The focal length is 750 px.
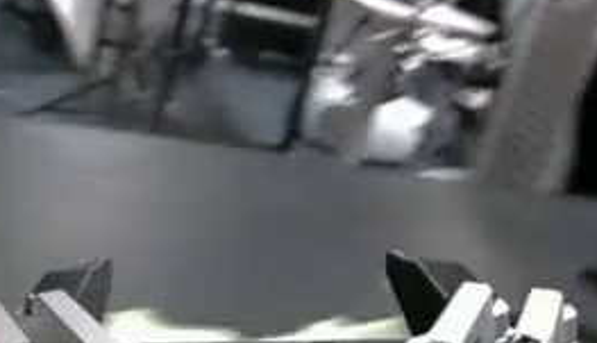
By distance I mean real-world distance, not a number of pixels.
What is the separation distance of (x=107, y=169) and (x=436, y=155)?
3.038 m

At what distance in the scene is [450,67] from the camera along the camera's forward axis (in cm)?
174.3

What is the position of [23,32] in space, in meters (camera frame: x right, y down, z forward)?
(-1.290, -0.646, 3.351)

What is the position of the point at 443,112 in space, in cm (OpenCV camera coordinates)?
(65.8, -27.7, 349.9)

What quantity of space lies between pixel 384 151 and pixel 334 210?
2.475m

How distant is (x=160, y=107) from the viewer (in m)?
2.399

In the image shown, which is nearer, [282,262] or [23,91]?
[282,262]

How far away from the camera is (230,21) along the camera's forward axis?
13.482ft

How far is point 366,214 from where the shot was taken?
595 millimetres

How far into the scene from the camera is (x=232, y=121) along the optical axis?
3120 mm

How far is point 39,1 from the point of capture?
355.0cm

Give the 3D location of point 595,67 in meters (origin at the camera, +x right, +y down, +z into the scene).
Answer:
(0.452, -0.162, 1.177)

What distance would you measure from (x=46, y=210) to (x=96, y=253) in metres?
0.051

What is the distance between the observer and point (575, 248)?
666 millimetres

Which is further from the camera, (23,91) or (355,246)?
(23,91)

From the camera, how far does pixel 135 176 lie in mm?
532

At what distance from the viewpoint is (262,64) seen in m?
4.069

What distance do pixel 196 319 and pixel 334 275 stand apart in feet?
0.387

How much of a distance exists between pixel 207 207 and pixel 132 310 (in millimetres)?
139

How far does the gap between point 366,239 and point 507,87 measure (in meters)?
1.202
